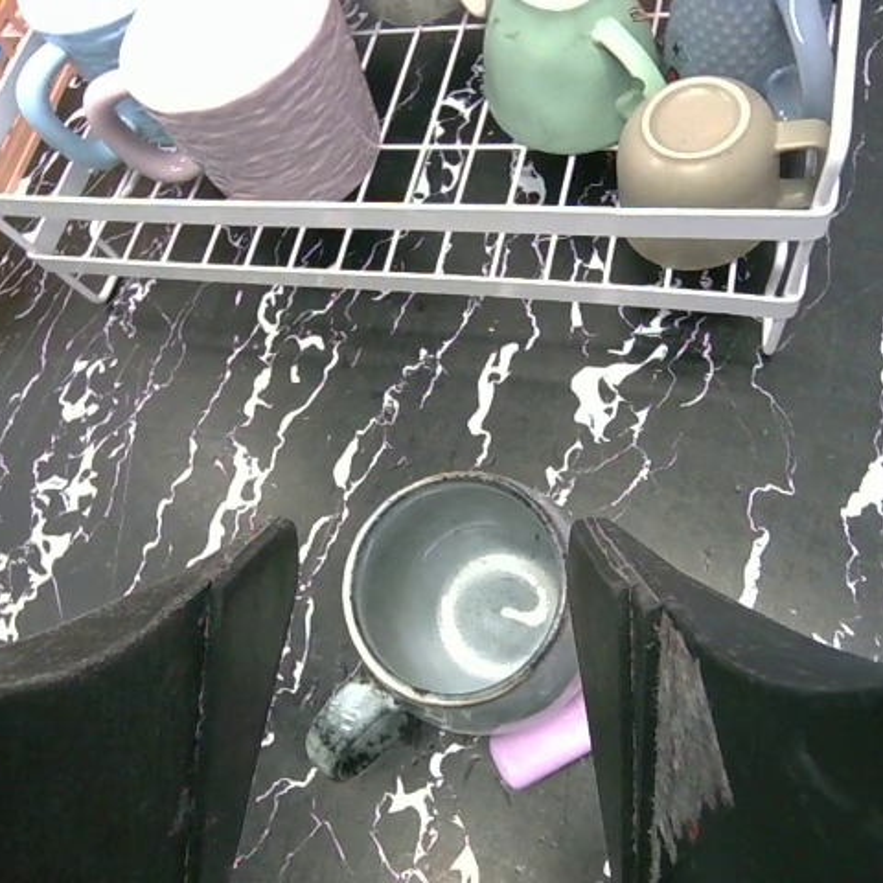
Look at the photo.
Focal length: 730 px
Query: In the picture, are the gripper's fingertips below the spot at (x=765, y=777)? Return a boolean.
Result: False.
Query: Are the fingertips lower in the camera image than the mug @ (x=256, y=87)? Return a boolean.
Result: True.
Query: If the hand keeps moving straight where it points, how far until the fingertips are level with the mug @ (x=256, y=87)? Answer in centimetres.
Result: 22.2 centimetres along the approach axis.
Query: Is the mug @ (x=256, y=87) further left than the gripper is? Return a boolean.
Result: True
